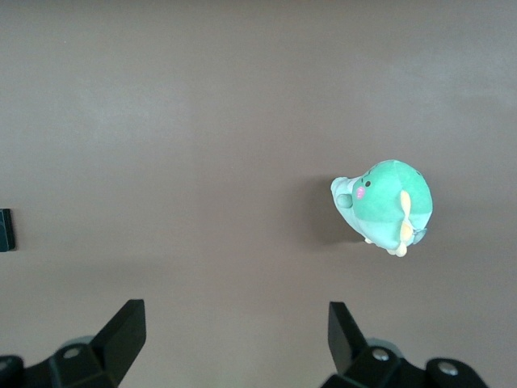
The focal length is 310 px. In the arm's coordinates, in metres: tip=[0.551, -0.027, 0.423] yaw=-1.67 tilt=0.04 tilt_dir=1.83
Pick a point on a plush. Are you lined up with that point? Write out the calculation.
Plush: pixel (386, 202)
Spot straight below the gripper: (261, 197)
Offset right in the image ≈ 0.167 m
Offset up in the image ≈ 0.016 m
Image right, in the arm's axes = (cos(yaw), sin(yaw)) = (cos(-1.67), sin(-1.67)) = (-0.099, -0.995)
Image up, in the arm's axes = (-sin(yaw), cos(yaw)) = (0.995, -0.099)
Move = offset right · image right + offset up · image up = 0.167 · (-0.099, -0.995) + 0.016 · (0.995, -0.099) = (-0.001, -0.168) m
New position = tip + move = (0.551, -0.027) + (-0.001, -0.168) = (0.550, -0.195) m
Length of the move = √((-0.001)² + (-0.168)²) = 0.168 m
Lined up (within 0.02 m)? 0.168 ≥ 0.02, so no
